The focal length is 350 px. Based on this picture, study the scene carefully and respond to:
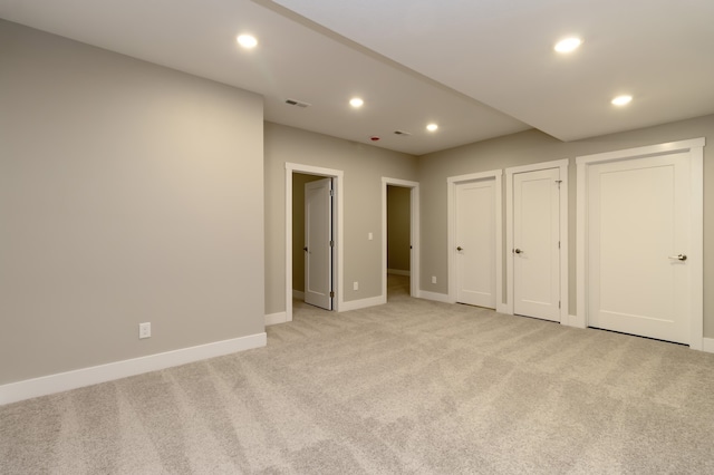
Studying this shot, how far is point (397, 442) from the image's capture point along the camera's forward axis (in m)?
2.00

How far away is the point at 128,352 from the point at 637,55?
4.53 m

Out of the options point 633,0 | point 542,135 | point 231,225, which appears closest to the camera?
point 633,0

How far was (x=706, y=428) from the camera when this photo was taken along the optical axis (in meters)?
2.14

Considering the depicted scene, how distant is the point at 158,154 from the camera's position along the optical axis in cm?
308

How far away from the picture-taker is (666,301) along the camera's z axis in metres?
3.88

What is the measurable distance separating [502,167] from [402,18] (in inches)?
148

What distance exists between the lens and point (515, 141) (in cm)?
504

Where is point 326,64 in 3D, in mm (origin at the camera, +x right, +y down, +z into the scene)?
(-264, -1496, 2980)

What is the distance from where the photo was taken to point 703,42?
225 centimetres

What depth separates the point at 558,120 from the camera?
12.2 ft

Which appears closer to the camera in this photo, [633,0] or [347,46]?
[633,0]

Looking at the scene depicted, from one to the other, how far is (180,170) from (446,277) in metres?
4.44

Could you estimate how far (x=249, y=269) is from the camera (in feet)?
11.9

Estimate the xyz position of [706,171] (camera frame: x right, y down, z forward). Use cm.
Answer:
(364, -69, 359)

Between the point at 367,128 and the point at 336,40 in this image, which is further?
the point at 367,128

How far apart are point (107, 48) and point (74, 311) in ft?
6.97

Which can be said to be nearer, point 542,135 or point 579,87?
point 579,87

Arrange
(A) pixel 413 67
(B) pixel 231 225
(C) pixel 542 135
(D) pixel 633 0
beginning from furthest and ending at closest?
(C) pixel 542 135, (B) pixel 231 225, (A) pixel 413 67, (D) pixel 633 0

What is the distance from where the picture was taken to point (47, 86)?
2.60 meters

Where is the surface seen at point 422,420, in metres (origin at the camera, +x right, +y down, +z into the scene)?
(0.42, 1.18, 2.22)

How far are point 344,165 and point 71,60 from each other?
3343 mm

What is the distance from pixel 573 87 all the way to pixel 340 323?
11.7ft
